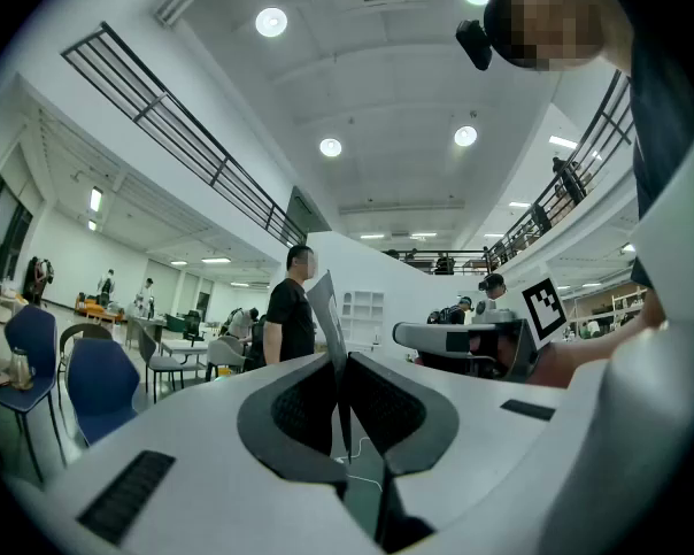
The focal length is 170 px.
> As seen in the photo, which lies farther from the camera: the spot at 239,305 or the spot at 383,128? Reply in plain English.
That would be the spot at 239,305.
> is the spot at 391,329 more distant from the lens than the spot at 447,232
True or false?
False
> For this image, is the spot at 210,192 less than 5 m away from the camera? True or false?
True
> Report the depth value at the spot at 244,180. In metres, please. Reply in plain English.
Depth: 3.03 m.
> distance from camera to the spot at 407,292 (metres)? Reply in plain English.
Around 4.10 m.
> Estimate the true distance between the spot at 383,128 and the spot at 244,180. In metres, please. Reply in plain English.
Roughly 3.84 m.
